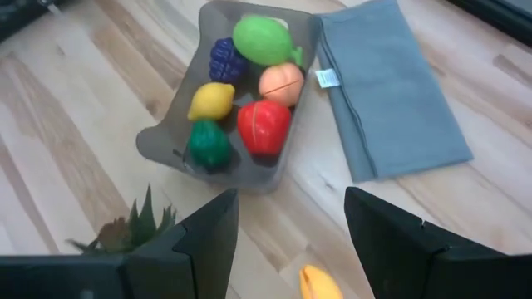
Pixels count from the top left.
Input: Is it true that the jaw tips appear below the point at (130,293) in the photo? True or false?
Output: false
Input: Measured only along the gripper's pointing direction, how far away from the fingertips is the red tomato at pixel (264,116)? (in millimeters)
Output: approximately 175 millimeters
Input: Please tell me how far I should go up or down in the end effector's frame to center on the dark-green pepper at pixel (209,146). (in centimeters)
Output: down: 4 centimeters
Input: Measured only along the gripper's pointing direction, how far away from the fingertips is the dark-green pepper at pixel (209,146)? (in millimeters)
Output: approximately 167 millimeters
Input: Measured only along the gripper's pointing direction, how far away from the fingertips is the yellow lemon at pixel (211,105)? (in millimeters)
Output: approximately 208 millimeters
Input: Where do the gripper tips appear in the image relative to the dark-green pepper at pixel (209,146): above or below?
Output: below
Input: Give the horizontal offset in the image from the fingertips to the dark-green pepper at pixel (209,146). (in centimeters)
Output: left: 7 centimeters
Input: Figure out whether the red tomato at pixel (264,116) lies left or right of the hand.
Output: left
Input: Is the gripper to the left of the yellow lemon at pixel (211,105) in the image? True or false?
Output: false
